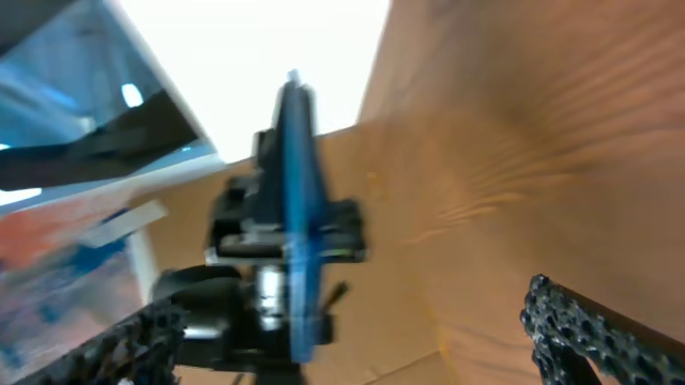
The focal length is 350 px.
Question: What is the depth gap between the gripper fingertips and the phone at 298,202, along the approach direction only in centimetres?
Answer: 9.9

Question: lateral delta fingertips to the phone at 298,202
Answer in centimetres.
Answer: left by 2.3

